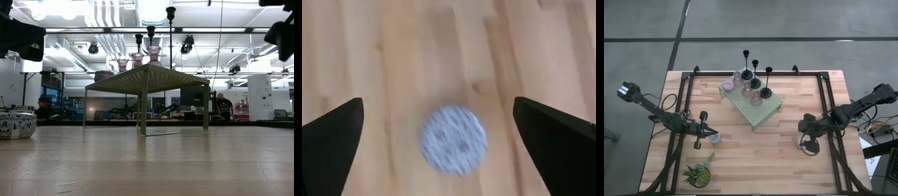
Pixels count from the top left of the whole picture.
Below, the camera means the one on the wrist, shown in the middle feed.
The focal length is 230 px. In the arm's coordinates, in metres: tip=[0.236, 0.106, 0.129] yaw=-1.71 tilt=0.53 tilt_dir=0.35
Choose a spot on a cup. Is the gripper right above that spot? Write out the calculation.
Cup: at (453, 139)
Spot straight below the gripper: (469, 103)
Offset right in the picture ≈ -0.012 m
Offset up in the picture ≈ -0.033 m
Picture right, in the arm's axes = (cos(yaw), sin(yaw)) = (cos(-1.71), sin(-1.71)) = (-0.139, -0.990)
Picture up, in the arm's axes = (-sin(yaw), cos(yaw)) = (0.990, -0.139)
Move = offset right · picture right + offset up · picture up = -0.012 · (-0.139, -0.990) + (-0.033) · (0.990, -0.139) = (-0.031, 0.016) m
Goal = tip + move = (0.236, 0.106) + (-0.031, 0.016) = (0.205, 0.122) m
Distance to move = √((-0.031)² + 0.016²) = 0.035 m
Lined up (within 0.02 m)? 0.035 ≥ 0.02, so no
